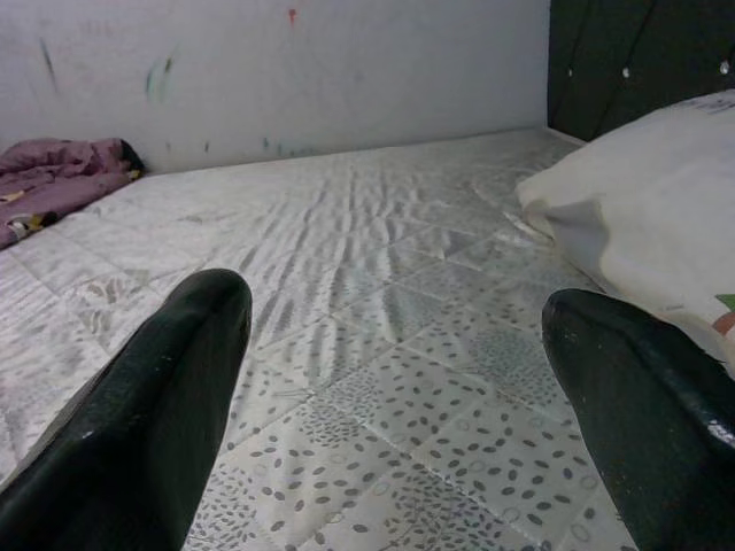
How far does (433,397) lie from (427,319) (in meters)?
0.122

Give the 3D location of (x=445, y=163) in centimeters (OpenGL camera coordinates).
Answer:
(17.9, 27.1, -112.4)

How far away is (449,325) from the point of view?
1.553ft

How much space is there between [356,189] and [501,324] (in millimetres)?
601

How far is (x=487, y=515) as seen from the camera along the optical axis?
0.278 meters

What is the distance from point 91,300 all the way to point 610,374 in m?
0.700

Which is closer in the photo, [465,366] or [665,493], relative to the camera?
[665,493]

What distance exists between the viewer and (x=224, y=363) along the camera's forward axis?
0.088m

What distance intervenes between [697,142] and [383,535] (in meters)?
0.421

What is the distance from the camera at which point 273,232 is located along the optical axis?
0.801m

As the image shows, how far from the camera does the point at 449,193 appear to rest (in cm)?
90.1

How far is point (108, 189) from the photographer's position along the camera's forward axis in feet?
4.203

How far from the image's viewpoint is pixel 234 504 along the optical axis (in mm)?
303

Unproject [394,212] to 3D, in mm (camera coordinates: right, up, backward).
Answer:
(42, 111, -829)

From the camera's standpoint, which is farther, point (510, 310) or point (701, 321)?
point (510, 310)

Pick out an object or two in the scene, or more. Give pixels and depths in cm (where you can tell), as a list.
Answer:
- purple cloth [57,189]: 125.1 cm
- pale wall [276,69]

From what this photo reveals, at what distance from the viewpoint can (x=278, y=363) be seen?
444mm
